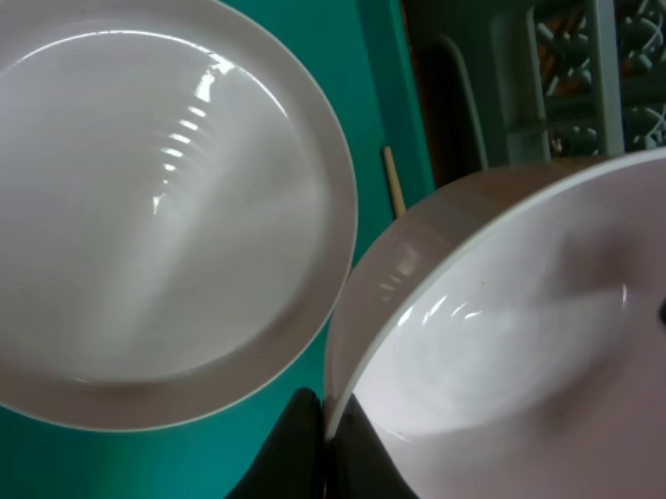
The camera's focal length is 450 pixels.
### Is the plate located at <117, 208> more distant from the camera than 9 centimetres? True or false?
True

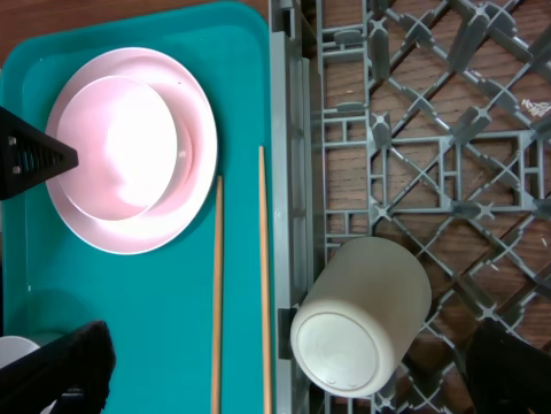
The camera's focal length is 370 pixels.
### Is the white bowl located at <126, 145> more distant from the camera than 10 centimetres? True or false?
True

